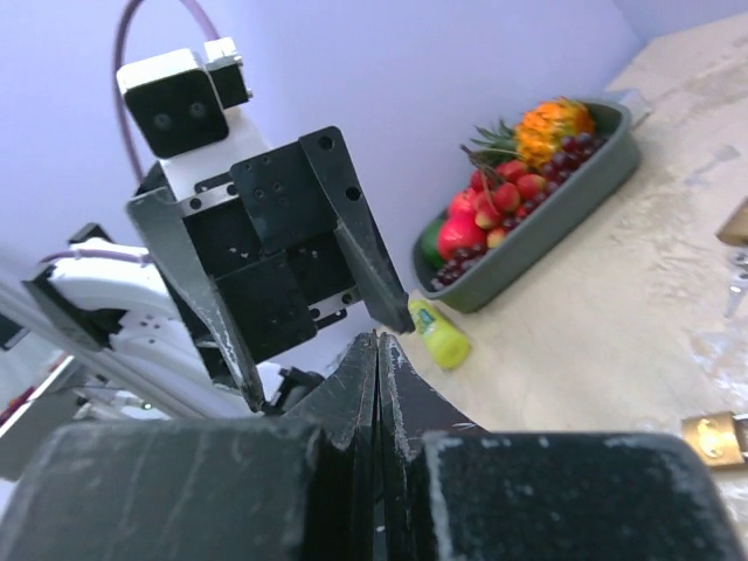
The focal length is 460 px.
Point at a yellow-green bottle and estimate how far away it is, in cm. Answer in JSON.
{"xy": [448, 345], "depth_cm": 57.9}
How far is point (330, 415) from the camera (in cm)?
8.1
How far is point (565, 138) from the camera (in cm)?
59.8
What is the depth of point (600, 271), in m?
0.498
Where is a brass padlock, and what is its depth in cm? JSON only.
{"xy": [713, 435], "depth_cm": 29.8}
